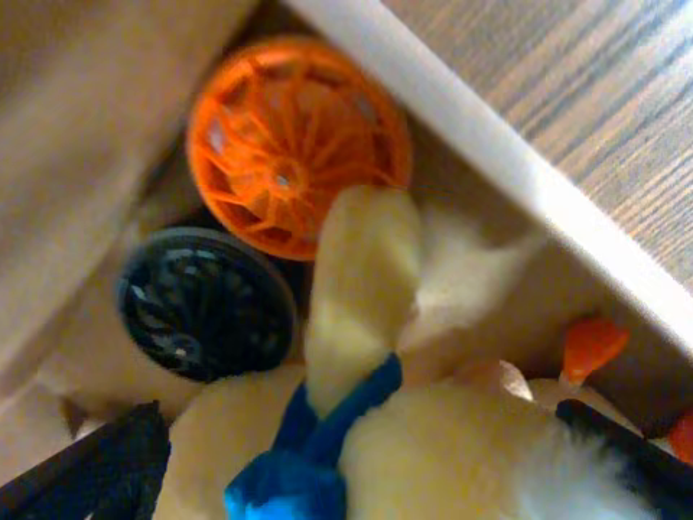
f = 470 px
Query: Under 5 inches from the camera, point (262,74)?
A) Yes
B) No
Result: A) Yes
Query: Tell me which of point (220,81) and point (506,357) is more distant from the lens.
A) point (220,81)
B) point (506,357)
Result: B) point (506,357)
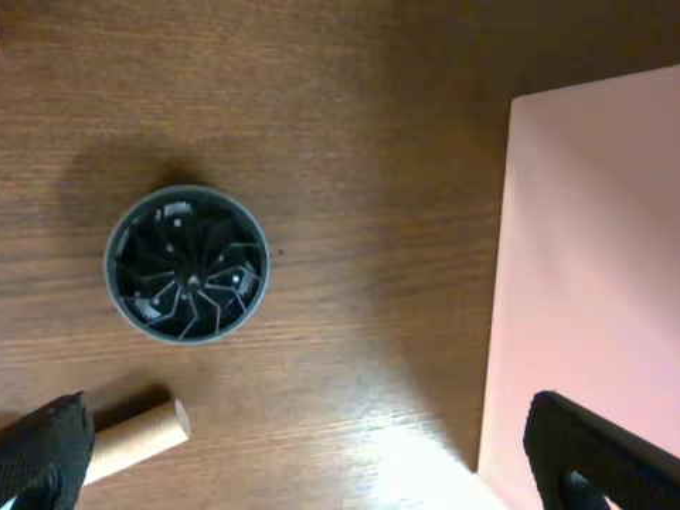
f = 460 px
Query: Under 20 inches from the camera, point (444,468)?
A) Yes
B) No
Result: A) Yes
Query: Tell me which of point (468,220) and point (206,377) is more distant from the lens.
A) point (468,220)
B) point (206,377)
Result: A) point (468,220)
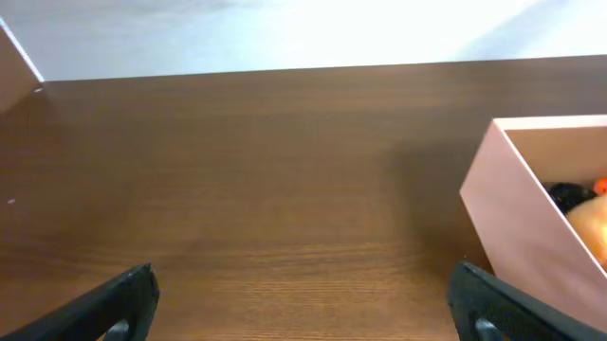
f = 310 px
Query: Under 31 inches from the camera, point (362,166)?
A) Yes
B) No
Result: A) Yes
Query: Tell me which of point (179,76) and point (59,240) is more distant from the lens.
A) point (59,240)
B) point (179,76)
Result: B) point (179,76)
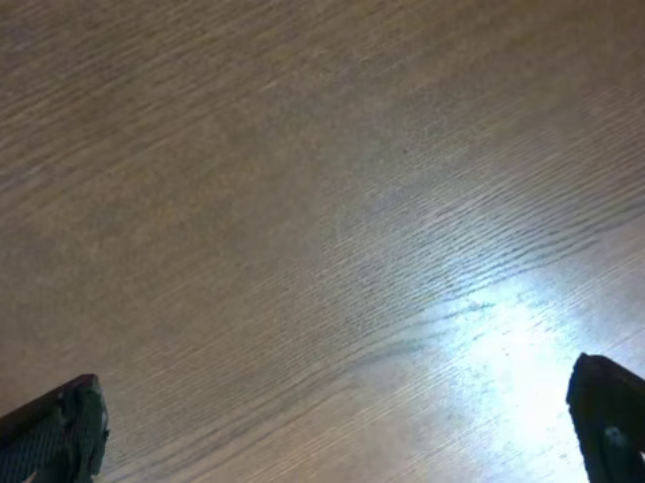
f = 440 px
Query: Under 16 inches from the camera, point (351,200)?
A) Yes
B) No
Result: A) Yes
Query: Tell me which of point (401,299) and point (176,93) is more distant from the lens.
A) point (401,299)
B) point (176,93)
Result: A) point (401,299)
